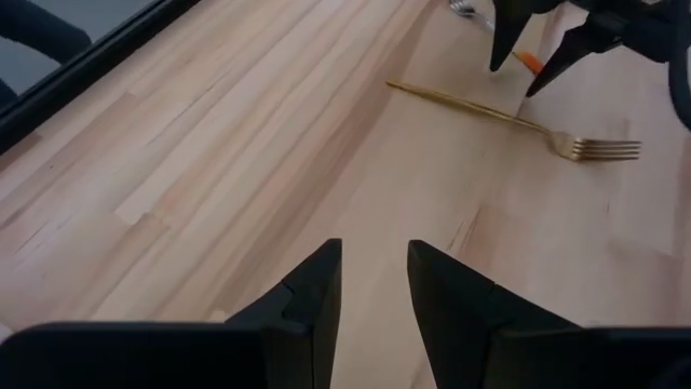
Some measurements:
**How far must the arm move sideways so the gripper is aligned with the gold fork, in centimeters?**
Right: 18.5 cm

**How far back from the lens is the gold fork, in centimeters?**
29.7 cm

